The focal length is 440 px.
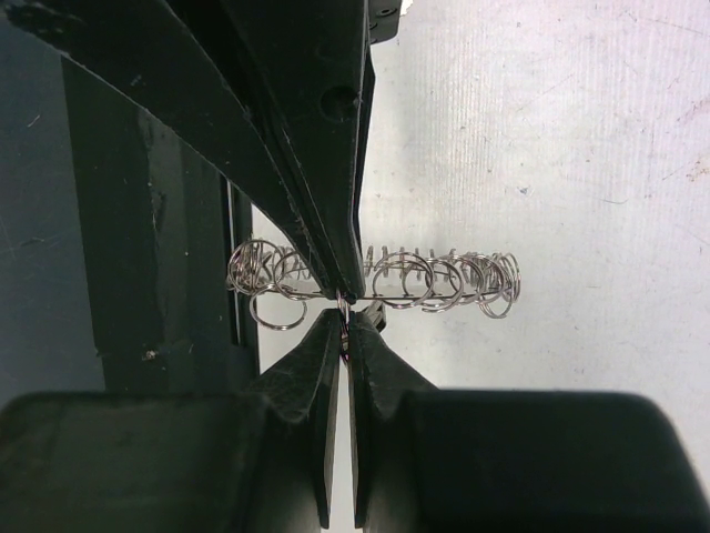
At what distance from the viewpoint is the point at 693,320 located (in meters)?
0.345

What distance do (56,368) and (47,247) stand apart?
118 mm

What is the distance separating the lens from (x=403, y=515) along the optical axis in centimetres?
3.5

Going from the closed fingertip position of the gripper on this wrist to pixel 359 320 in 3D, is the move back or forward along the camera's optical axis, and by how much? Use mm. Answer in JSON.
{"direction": "back", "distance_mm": 20}

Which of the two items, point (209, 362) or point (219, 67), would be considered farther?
point (209, 362)

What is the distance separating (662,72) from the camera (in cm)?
31.9

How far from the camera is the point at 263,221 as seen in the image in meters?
0.373

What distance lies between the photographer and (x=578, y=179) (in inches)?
13.29

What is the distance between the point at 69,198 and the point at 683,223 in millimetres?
513

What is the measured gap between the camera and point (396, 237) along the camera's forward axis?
36.1 centimetres

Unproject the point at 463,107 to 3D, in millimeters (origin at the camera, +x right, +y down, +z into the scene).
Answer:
(86, -123, 339)

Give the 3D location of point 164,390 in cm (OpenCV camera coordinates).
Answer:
(-17.6, 11.7, 40.7)

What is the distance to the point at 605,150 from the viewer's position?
33.2 cm

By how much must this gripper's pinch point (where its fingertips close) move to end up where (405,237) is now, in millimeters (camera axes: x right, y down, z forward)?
(46, -42, 211)

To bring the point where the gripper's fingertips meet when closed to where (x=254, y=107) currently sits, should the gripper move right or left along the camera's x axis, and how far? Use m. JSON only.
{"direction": "left", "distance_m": 0.017}

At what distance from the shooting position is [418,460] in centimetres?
3.0

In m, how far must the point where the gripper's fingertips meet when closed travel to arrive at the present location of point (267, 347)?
0.258

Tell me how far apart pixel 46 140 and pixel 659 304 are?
1.759 feet

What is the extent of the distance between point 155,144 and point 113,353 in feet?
0.648

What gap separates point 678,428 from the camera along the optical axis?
36.0cm

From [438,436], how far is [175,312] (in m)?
0.400

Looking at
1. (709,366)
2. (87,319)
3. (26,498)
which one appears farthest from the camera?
(87,319)

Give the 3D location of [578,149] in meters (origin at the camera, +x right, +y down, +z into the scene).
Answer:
(0.174, -0.089, 0.334)

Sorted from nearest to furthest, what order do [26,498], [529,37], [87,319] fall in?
[26,498]
[529,37]
[87,319]

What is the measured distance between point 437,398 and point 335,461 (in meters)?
0.067

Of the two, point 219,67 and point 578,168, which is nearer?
point 219,67
